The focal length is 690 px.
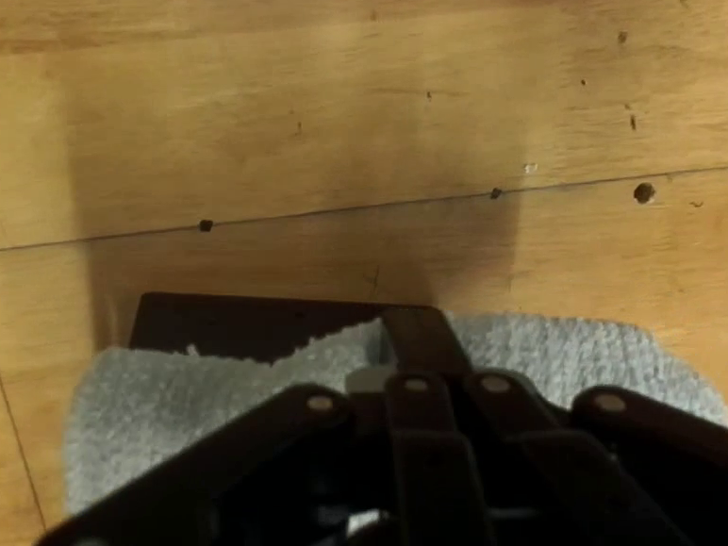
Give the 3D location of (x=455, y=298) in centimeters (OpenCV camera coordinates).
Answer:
(4.1, 1.2, 32.7)

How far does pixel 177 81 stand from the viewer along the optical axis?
267 mm

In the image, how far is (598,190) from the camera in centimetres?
32.1

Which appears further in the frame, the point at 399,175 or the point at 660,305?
the point at 660,305

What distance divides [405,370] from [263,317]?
7.10 inches

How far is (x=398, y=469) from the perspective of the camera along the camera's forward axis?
0.097m

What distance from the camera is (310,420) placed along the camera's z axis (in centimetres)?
11.5

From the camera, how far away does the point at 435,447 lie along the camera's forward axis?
102mm

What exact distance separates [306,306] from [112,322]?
0.087 metres

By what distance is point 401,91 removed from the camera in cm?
28.7

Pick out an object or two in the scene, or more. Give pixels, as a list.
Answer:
- towel (156,419)

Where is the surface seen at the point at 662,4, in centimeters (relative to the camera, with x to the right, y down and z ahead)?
(12.1, -11.0, 29.6)

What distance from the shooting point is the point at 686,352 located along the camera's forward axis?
0.362 metres

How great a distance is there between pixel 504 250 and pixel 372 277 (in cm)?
6.1

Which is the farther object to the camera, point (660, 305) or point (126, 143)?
point (660, 305)

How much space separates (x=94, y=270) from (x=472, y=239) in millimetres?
167

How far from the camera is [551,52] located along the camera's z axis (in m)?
0.293

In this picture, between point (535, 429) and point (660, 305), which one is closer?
point (535, 429)
